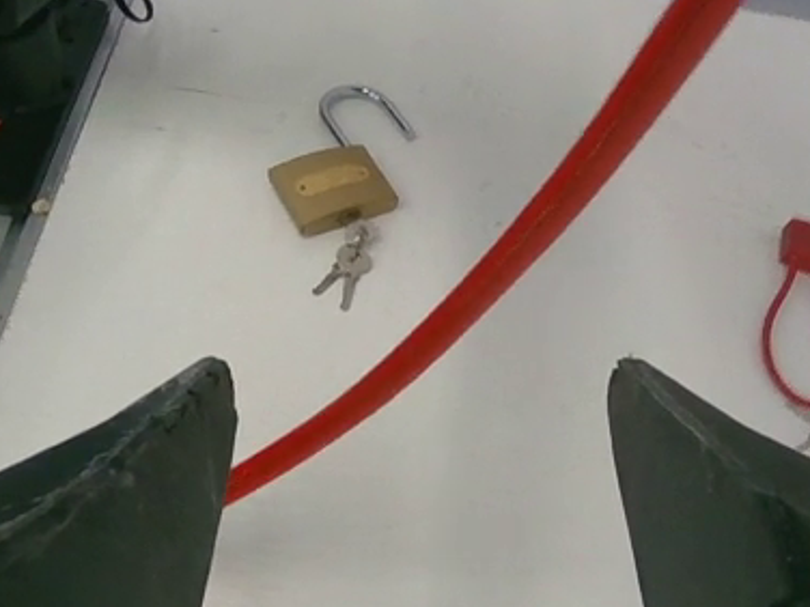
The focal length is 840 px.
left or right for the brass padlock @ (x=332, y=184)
left
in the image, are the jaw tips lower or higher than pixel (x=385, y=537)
higher
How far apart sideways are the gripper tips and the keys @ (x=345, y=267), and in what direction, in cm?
5.0 cm left
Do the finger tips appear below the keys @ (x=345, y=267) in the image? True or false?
true
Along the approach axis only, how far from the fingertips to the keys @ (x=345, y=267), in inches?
roughly 9.5 in
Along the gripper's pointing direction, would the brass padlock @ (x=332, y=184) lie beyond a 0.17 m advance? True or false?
true
